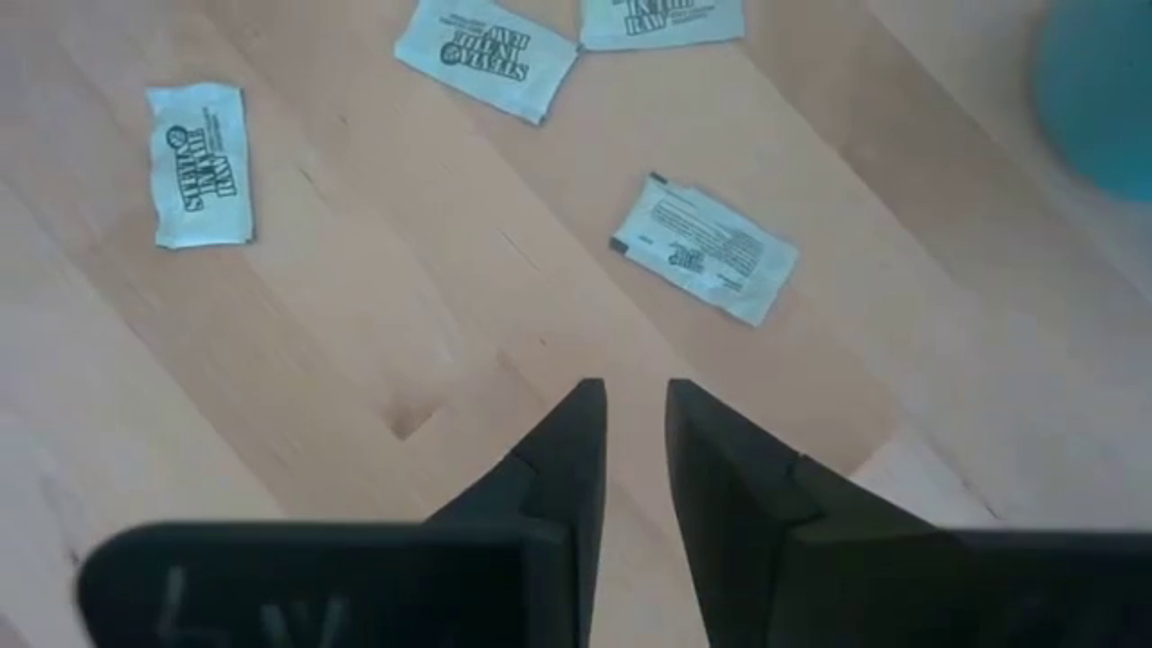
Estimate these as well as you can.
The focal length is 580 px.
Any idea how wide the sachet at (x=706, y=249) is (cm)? 3.5 centimetres
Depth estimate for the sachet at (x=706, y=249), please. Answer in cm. 21.1 centimetres
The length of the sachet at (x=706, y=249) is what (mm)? 60 millimetres
